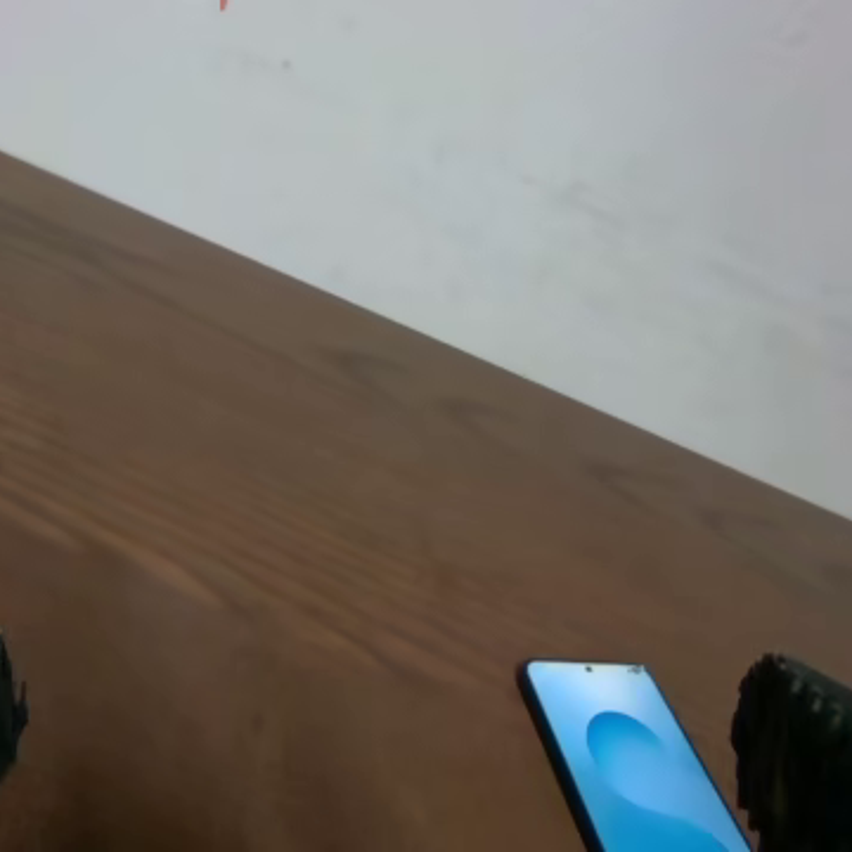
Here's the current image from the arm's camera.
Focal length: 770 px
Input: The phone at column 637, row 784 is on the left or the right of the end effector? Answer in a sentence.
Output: Relative to the end effector, the phone at column 637, row 784 falls on the right.
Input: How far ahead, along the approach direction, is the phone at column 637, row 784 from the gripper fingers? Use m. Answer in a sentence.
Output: Ignoring sideways offset, the phone at column 637, row 784 is ahead of the fingertips along the gripper's axis by 0.146 meters.
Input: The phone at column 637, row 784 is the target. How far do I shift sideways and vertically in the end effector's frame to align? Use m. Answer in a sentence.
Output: In gripper coordinates, pointing the fingers straight at the phone at column 637, row 784 calls for a shift of 0.107 meters right and 0.197 meters down.
